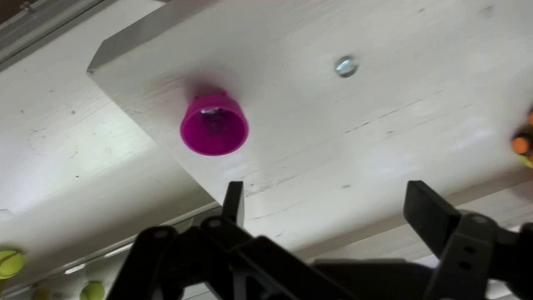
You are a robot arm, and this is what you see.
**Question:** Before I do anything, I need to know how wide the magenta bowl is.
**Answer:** 5.3cm

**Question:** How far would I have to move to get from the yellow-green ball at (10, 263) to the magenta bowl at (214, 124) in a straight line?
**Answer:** 75.0cm

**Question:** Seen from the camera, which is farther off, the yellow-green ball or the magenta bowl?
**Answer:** the yellow-green ball

